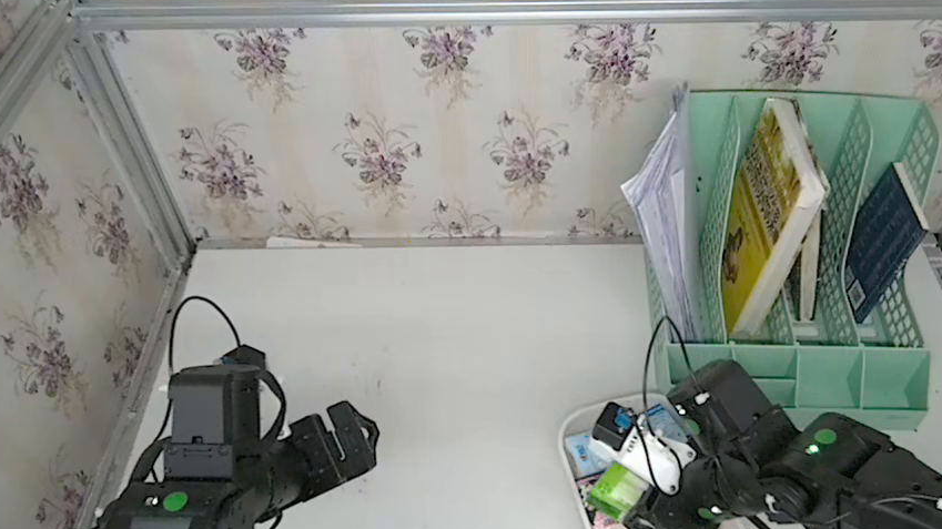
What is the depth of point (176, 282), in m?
1.247
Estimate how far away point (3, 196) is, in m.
0.875
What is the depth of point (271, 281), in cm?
124.6
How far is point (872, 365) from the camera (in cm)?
99.9
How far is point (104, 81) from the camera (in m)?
1.018
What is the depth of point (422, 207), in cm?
122.2
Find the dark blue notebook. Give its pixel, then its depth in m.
(889, 229), 1.061 m
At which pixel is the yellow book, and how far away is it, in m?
(780, 187), 0.961 m
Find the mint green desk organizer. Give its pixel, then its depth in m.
(817, 339), 1.122 m
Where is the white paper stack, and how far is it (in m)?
(659, 189), 0.879 m
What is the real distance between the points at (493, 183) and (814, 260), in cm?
46.8
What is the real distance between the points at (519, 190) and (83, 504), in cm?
71.1
